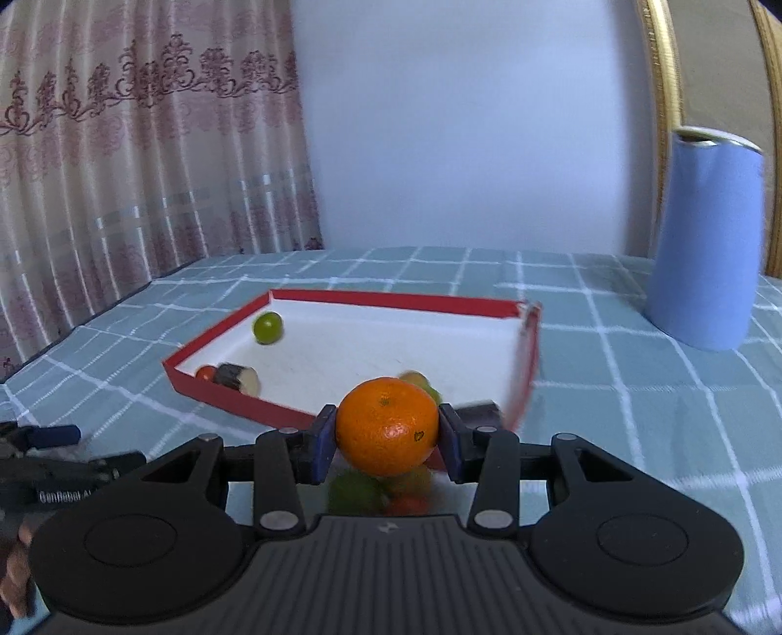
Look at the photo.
In the real world, how wide is the green fruit, in mm?
~34 mm

